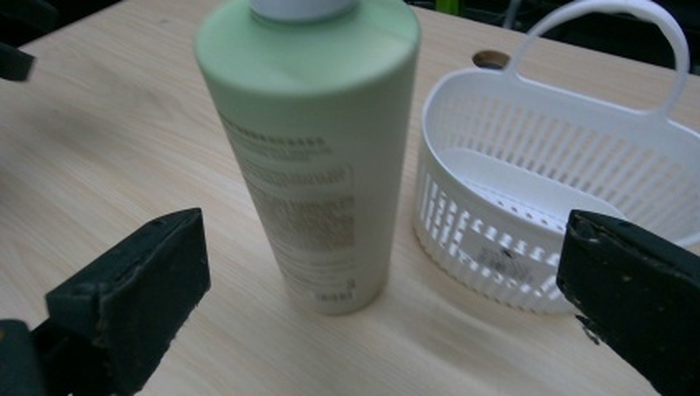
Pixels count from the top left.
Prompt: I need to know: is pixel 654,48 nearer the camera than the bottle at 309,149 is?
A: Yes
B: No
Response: B: No

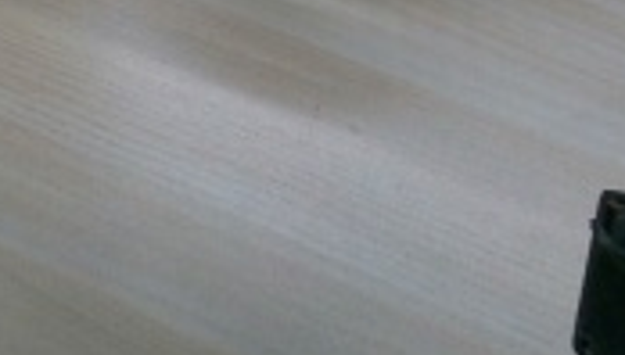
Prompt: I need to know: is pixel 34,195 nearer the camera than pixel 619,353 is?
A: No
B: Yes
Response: A: No

